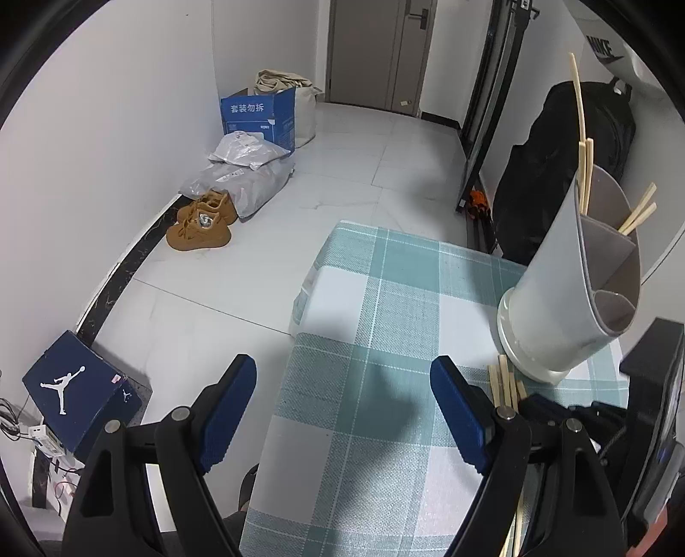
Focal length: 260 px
- the blue carton at [261, 115] distance from lens: 90.5cm.
- nearest to cam (the loose chopsticks at [505, 386]|the point at [232, 424]): The point at [232, 424].
- the blue carton at [261, 115] ↔ the loose chopsticks at [505, 386] distance: 120.9cm.
- the point at [233, 159] observed depth: 91.3cm.
- range to the point at [538, 285]: 16.4cm.
- nearer item, the point at [234, 381] vs the point at [427, 492]: The point at [234, 381].
- d(the point at [233, 159], the point at [538, 285]): 110.0cm.
- the point at [344, 240] vs the point at [430, 79] closest: The point at [344, 240].
